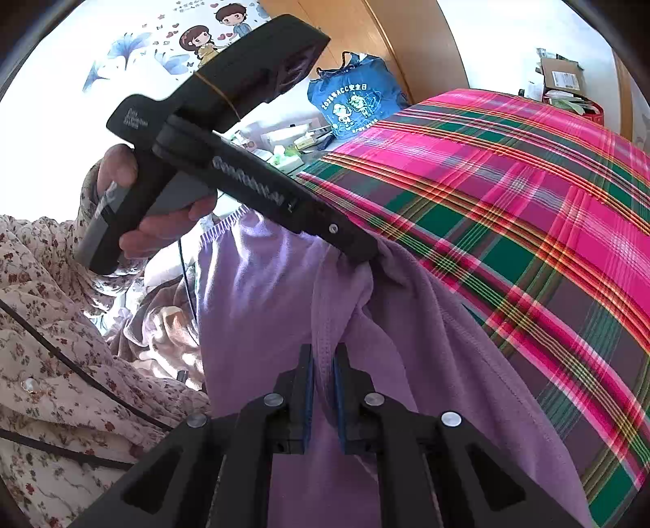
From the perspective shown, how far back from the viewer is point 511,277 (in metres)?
0.142

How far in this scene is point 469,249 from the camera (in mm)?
172

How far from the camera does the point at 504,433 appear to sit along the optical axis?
88 mm

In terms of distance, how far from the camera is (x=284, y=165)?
0.719m

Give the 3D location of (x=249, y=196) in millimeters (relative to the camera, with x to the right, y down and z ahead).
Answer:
(-29, -35, 92)

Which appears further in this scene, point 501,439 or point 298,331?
point 298,331

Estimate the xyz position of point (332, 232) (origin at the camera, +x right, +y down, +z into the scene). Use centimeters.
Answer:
(0.5, -2.8, 13.3)

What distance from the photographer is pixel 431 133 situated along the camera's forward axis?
29.9 cm

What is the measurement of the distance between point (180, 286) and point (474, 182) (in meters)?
0.984

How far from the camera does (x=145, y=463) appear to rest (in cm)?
4.1

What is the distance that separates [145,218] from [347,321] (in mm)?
135

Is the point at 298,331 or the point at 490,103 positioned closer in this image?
the point at 298,331

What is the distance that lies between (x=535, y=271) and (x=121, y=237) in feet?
0.927

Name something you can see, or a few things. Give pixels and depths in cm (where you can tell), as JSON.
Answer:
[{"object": "decorated wall", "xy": [61, 102]}, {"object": "blue bag", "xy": [358, 98], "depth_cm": 60.7}]

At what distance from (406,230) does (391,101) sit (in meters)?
0.676

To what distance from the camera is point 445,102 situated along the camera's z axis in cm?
36.1

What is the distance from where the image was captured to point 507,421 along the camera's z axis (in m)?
0.091

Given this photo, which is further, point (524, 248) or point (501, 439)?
point (524, 248)
